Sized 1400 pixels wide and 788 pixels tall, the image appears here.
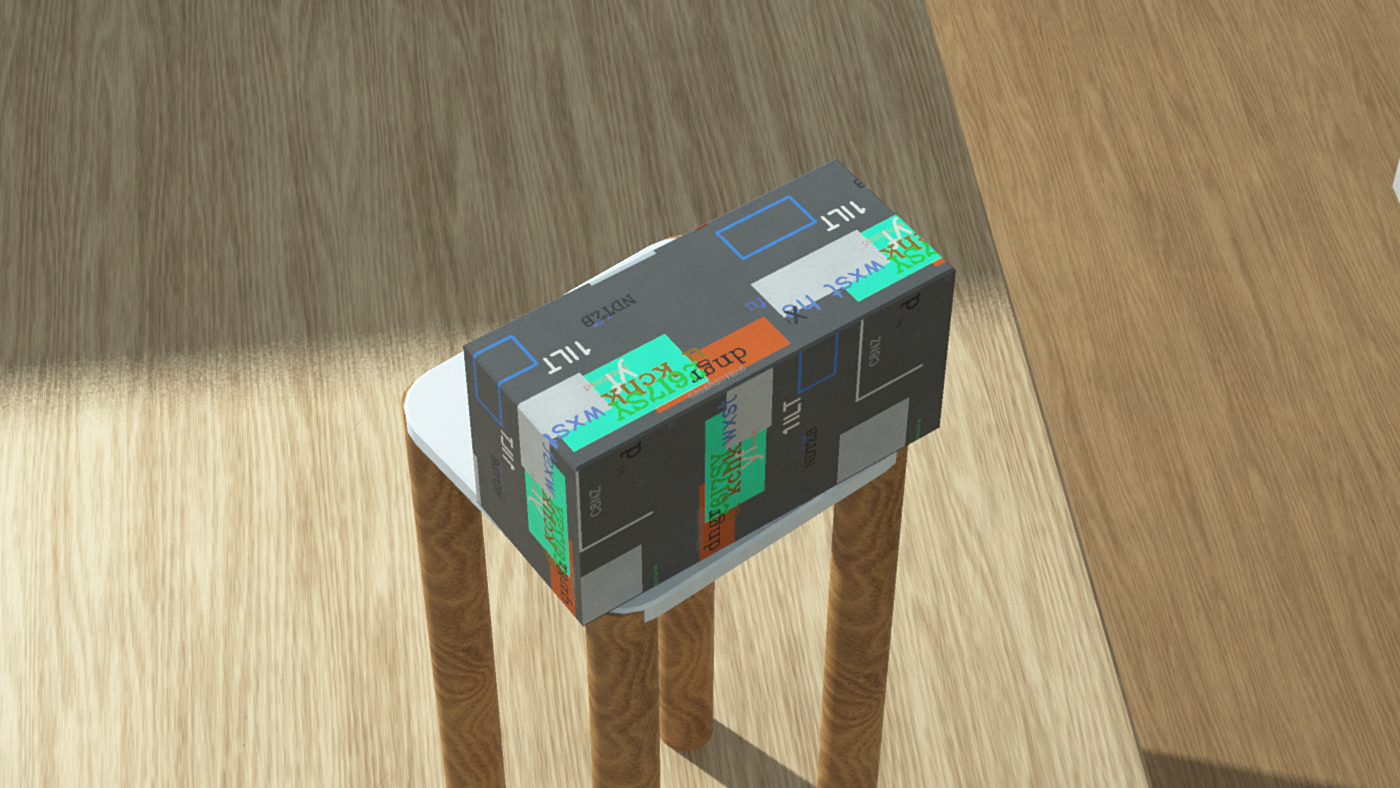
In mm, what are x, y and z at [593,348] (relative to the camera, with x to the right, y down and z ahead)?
(-29, -12, 741)

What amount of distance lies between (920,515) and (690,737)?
14.8 centimetres

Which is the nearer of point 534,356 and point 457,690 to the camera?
point 534,356

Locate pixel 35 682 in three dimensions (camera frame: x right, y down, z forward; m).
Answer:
(-0.255, 0.111, 1.063)

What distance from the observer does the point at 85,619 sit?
1083mm

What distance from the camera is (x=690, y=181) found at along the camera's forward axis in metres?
1.248

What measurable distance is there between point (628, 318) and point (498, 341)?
0.036 meters

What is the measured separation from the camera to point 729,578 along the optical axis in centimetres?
109.8

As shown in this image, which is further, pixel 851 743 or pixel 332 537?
pixel 332 537

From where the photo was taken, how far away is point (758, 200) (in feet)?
2.556

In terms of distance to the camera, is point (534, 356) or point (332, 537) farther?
point (332, 537)

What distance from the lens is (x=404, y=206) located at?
48.68 inches

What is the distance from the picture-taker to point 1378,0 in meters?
2.669

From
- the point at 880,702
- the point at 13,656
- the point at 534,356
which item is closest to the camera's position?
the point at 534,356

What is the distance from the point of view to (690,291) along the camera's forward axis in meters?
0.755

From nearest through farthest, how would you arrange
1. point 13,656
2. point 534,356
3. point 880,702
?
point 534,356 → point 880,702 → point 13,656

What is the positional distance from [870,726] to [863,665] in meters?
0.036

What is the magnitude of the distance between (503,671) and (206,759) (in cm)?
11.7

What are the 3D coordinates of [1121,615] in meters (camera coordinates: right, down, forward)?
(0.331, 0.174, 2.176)

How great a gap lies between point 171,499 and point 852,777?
0.339m

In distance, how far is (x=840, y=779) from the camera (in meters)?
0.934

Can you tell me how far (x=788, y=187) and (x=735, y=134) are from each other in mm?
490

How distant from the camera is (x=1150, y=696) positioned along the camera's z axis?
6.969 feet
